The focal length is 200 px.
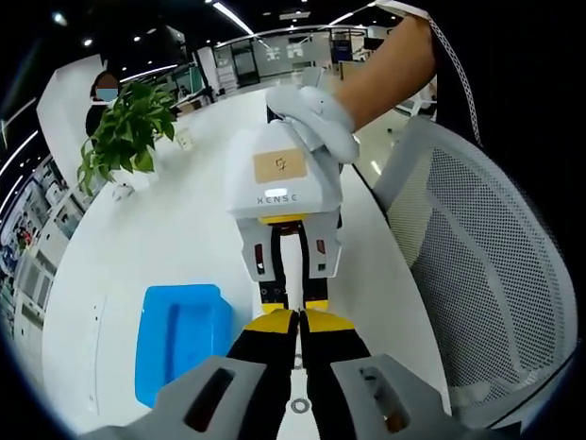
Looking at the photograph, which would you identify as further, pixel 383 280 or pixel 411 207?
pixel 411 207

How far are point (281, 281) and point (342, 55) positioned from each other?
236.73 inches

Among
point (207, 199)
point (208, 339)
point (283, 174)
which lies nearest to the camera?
point (283, 174)

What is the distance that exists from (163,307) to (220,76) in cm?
628.9

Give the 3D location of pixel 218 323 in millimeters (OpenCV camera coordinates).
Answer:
(-82, 112, 185)

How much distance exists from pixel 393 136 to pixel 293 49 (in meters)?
4.48

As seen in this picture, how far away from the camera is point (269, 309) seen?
167mm

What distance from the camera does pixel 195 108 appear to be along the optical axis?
2.30m

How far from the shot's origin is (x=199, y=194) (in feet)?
1.40

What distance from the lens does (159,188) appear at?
1.641ft

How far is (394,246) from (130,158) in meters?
0.64

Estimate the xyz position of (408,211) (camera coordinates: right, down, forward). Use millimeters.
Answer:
(191, -15, 292)

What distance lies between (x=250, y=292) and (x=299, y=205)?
0.20 meters

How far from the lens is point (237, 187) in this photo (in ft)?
0.31

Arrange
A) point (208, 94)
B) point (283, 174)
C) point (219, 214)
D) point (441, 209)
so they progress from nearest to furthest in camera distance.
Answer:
point (283, 174)
point (441, 209)
point (219, 214)
point (208, 94)

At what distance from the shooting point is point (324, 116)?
88 millimetres

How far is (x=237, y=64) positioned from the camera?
14.166 ft

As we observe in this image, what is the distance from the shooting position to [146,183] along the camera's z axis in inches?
20.71

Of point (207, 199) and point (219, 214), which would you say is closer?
point (219, 214)

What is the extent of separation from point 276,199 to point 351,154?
1.76 inches

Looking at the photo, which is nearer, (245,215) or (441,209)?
(245,215)

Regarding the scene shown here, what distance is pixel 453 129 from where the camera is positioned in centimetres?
19.2

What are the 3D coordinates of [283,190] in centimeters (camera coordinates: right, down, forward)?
(-0.4, -1.4, 9.2)
